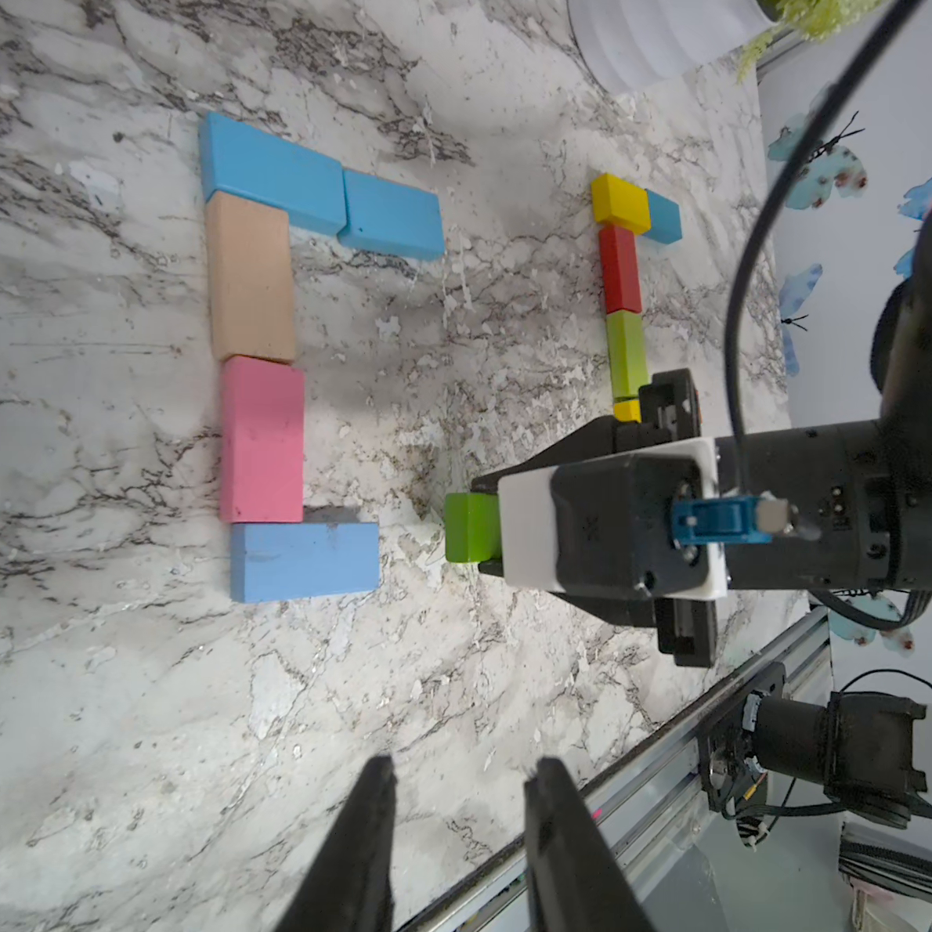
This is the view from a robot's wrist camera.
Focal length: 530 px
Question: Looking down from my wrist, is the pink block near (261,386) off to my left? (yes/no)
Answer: yes

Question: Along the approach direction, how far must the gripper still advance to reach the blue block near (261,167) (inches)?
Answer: 7.3 inches

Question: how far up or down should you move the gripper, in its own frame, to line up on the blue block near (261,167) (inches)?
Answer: 3.8 inches up

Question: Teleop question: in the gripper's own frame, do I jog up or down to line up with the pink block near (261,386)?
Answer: up

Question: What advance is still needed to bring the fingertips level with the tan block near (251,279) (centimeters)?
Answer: 16.0 centimeters

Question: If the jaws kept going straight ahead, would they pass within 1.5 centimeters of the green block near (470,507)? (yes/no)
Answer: no

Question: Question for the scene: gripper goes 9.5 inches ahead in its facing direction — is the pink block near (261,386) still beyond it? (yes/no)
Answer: no

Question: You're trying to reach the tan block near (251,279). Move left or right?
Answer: left

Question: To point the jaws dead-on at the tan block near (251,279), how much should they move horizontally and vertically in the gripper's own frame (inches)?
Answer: 3.3 inches to the left and 2.3 inches up

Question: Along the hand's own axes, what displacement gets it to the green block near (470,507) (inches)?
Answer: 0.2 inches to the right, 1.1 inches down and 5.5 inches forward

